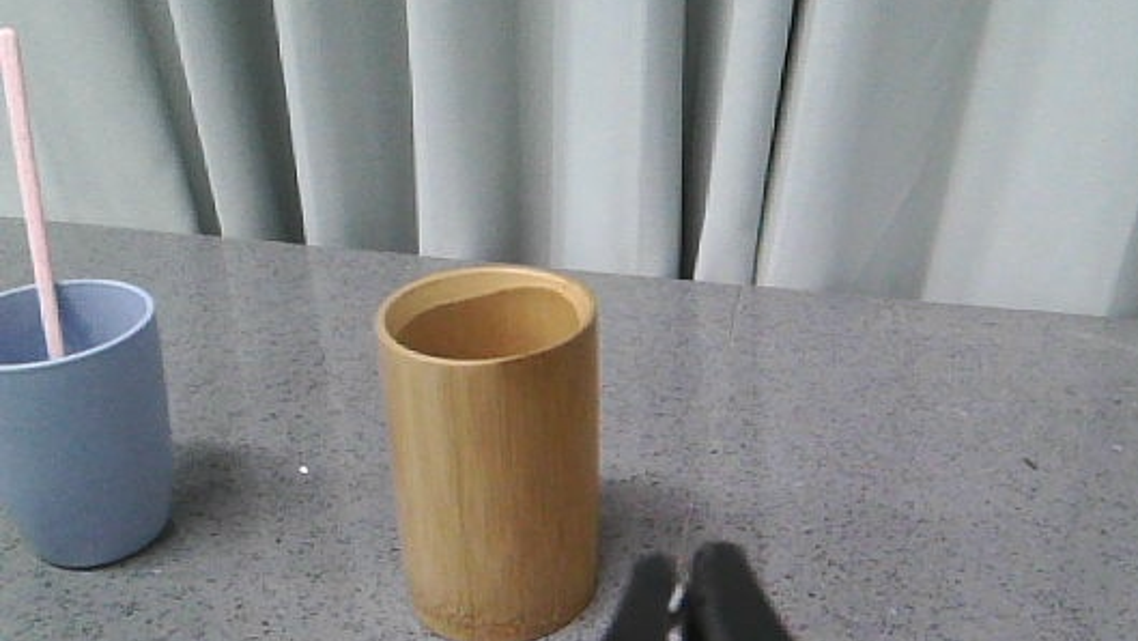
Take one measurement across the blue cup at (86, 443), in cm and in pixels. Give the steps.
Actual size ≈ 12.0 cm
Endpoints: (86, 280), (86, 566)
Apparent size = 566 − 280 = 286 px
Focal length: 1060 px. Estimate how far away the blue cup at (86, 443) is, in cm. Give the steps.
Depth = focal length × actual size / apparent size = 1060 × 12.0 / 286 = 44.5 cm
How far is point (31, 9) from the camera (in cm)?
70.1
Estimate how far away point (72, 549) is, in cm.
44.0
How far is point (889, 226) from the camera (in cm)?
72.3
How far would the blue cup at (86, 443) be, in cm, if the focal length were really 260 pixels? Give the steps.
Depth = focal length × actual size / apparent size = 260 × 12.0 / 286 = 10.9 cm
